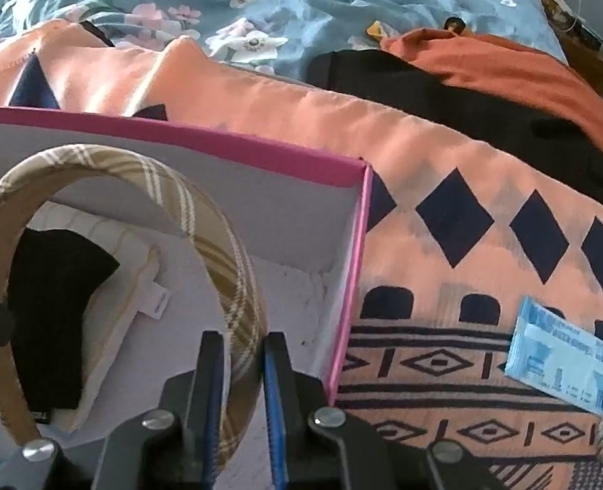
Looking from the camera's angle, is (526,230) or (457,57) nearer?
(526,230)

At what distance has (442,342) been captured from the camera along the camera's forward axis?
0.221m

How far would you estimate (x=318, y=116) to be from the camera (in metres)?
0.305

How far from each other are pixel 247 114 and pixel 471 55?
40.5cm

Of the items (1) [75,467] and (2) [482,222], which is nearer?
(1) [75,467]

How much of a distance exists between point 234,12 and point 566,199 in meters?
0.604

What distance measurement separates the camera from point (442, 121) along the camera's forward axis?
1.415ft

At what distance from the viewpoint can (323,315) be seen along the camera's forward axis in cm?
19.6

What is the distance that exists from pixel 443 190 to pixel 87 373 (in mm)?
268

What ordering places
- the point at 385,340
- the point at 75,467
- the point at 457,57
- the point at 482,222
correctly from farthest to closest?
1. the point at 457,57
2. the point at 482,222
3. the point at 385,340
4. the point at 75,467

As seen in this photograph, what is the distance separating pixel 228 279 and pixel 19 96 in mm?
361

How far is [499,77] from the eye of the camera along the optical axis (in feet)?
1.564

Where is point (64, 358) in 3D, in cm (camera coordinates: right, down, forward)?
(-11.7, 5.8, 16.2)

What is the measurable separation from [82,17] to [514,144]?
681mm

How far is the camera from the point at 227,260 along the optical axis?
0.375ft

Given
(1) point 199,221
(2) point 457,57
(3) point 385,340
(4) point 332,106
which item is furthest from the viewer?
(2) point 457,57

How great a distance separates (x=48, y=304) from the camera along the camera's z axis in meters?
0.169

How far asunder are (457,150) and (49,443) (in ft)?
1.084

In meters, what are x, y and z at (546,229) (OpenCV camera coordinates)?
(0.206, -0.013, 0.276)

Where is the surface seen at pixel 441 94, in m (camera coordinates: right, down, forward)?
(0.190, -0.196, 0.462)

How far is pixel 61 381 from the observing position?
0.518ft

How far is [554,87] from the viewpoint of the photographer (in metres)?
0.450

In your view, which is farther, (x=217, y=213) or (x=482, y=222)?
(x=482, y=222)
